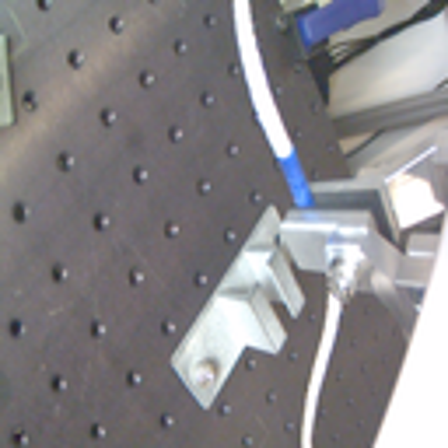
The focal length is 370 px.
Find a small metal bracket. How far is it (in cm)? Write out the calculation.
Position in the image: (239, 316)
Edge pixels: (213, 292), (284, 338)
Apparent size = √((284 − 213)² + (338 − 292)²) = 85 px
Real size ≈ 3.9 cm
Depth = focal length × real size ÷ apparent size = 370 × 3.9 ÷ 85 = 17.0 cm
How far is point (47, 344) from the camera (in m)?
0.14
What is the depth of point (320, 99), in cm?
24.3
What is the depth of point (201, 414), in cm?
17.8
